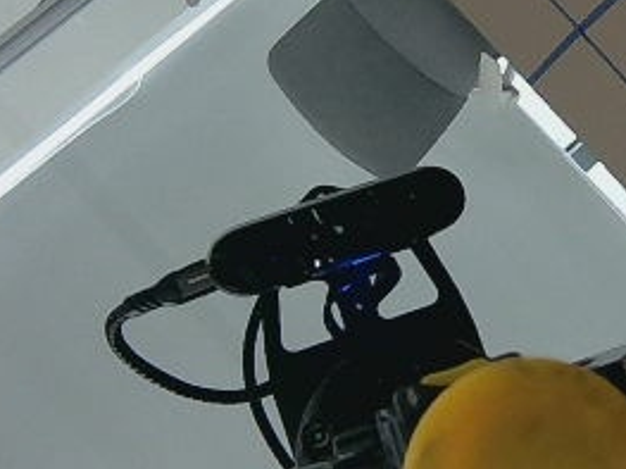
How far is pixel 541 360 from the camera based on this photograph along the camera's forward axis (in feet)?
0.55

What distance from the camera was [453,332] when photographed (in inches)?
13.58

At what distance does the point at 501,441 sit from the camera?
16.1 cm

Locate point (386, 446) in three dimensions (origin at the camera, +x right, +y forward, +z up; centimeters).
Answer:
(1.8, 26.9, -5.1)

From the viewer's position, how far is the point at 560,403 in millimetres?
163

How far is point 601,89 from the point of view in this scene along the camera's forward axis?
130.0 cm

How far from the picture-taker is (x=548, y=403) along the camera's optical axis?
163mm

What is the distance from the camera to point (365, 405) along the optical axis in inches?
13.30

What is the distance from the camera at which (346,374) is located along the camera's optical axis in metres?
0.34

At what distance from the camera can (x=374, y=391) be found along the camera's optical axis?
339 mm
